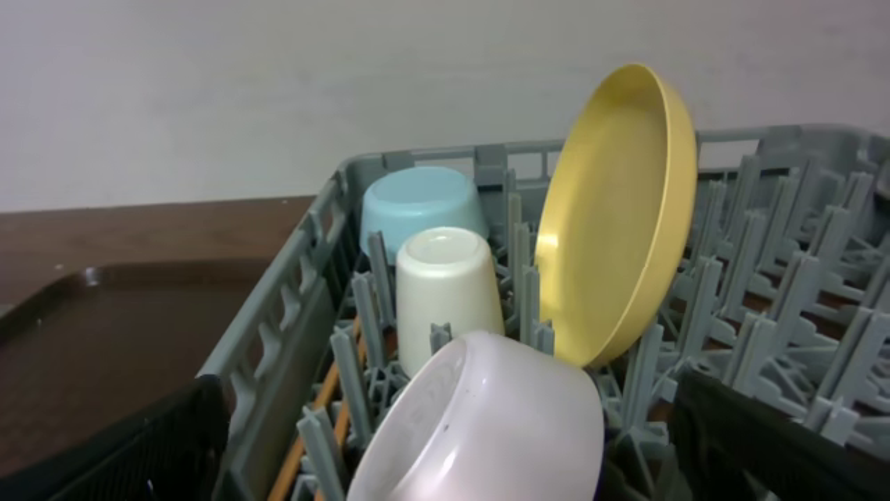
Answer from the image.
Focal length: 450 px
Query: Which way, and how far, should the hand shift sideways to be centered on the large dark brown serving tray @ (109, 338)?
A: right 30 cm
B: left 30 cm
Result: B
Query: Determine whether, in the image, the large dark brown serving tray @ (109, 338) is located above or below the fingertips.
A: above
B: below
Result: A
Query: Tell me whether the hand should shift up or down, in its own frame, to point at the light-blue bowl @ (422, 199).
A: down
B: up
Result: A
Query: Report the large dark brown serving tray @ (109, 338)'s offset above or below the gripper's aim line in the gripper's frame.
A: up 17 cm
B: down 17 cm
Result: B
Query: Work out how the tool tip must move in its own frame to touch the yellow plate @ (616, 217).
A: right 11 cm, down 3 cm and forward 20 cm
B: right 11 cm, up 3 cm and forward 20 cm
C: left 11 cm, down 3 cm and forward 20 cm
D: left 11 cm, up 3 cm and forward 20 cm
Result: A
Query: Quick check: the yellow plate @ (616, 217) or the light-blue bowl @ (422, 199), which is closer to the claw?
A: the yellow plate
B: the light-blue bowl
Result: A
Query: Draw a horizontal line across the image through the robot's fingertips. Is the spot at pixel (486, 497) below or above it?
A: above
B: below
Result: B
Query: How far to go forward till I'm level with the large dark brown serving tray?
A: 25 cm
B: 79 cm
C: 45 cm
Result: A
